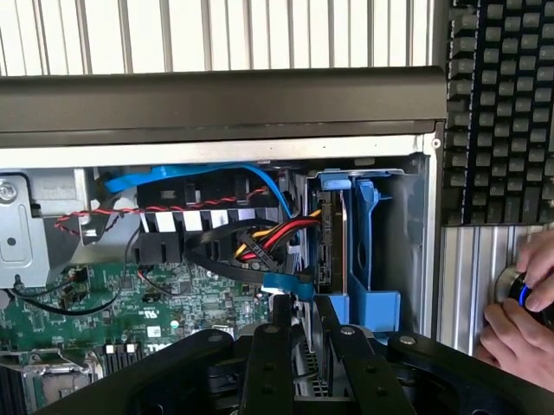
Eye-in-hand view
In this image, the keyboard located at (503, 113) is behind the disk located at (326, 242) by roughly 4.5 inches.
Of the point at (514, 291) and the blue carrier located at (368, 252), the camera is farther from the point at (514, 291).
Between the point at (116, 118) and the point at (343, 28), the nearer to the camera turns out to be the point at (116, 118).
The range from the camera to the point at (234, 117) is 7.0 inches.
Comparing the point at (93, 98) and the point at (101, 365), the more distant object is the point at (101, 365).
